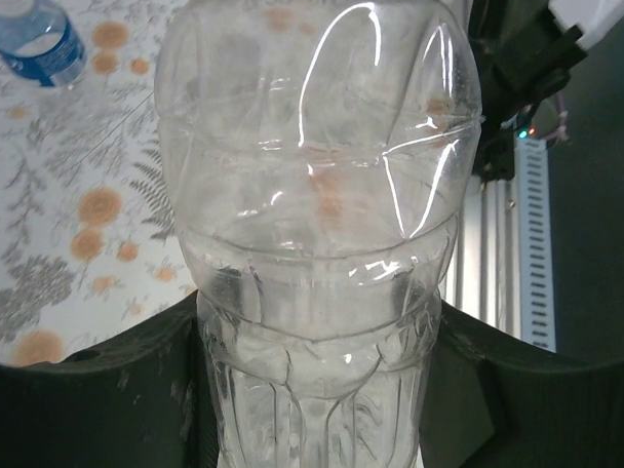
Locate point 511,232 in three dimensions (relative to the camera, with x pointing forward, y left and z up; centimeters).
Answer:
(47.0, -23.5, 0.2)

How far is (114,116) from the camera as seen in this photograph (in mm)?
437

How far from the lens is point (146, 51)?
46.9 cm

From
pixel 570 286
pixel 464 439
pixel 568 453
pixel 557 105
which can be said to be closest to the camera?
pixel 568 453

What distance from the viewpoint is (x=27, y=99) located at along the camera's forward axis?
429 mm

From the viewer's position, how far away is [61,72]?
0.348 m

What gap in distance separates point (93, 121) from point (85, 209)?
10.2 cm

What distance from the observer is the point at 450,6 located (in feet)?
1.870

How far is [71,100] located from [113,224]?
6.10 inches

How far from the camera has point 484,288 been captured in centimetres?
44.3

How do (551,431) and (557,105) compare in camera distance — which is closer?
(551,431)

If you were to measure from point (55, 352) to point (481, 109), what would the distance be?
0.498 metres

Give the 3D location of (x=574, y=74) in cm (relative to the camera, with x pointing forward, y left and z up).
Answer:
(56.6, -37.6, 22.9)

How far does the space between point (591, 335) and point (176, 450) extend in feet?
1.641

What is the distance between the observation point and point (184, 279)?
0.396 meters

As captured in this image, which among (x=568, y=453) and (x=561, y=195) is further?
(x=561, y=195)

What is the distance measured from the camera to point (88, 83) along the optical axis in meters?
0.445

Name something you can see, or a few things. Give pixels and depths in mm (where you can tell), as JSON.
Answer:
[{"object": "blue label", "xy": [60, 60], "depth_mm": 339}, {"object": "clear plain bottle", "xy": [318, 189]}]
